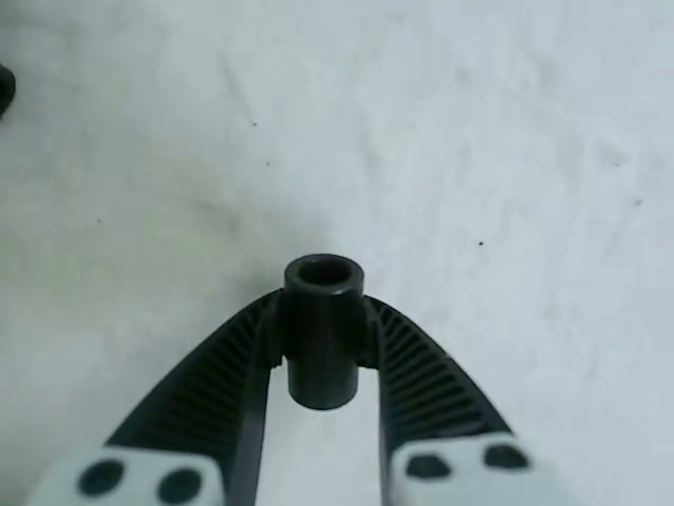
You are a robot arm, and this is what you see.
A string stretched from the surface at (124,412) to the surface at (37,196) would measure 0.07 m.
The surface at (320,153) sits 0.14 m from the camera.
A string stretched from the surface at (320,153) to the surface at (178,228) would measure 0.05 m.
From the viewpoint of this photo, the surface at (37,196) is 0.13 m away.
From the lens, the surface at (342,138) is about 0.14 m away.
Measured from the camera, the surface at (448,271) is 0.15 m away.
